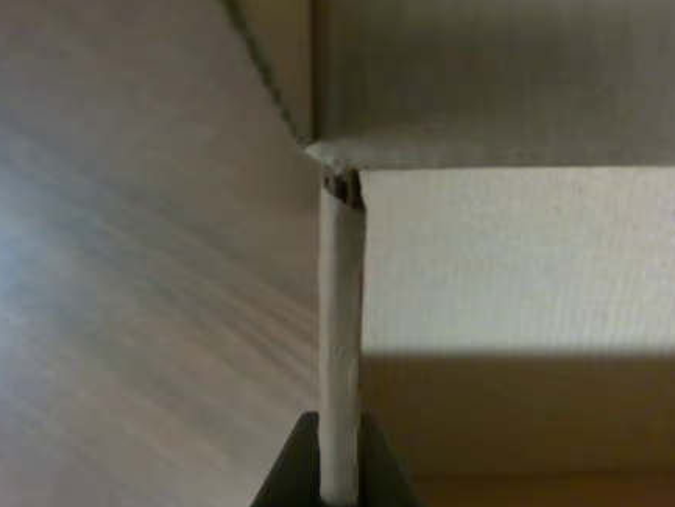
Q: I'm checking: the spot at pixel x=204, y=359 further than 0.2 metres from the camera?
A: yes
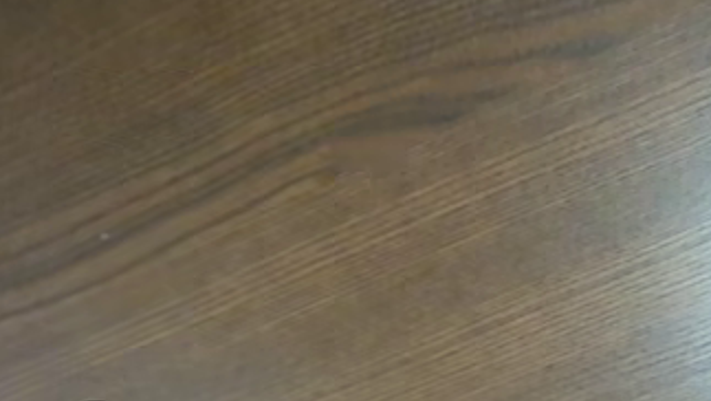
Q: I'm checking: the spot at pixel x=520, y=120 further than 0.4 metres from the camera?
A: no
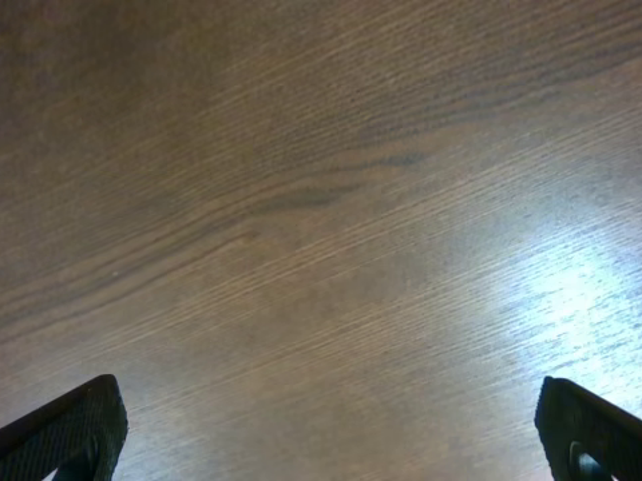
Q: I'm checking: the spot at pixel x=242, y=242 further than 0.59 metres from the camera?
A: no
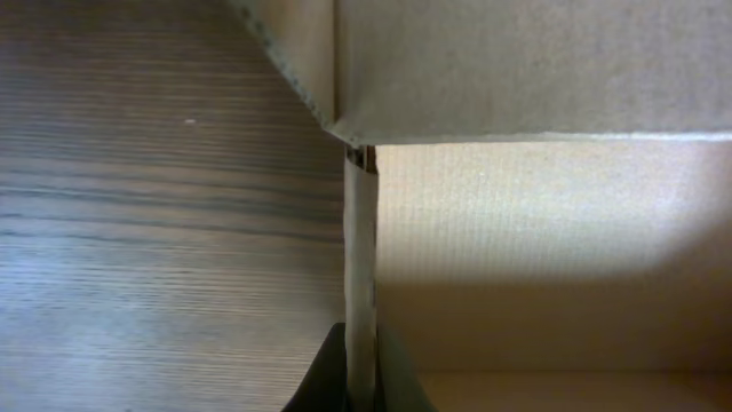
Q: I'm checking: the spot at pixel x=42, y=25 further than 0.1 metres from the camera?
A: yes
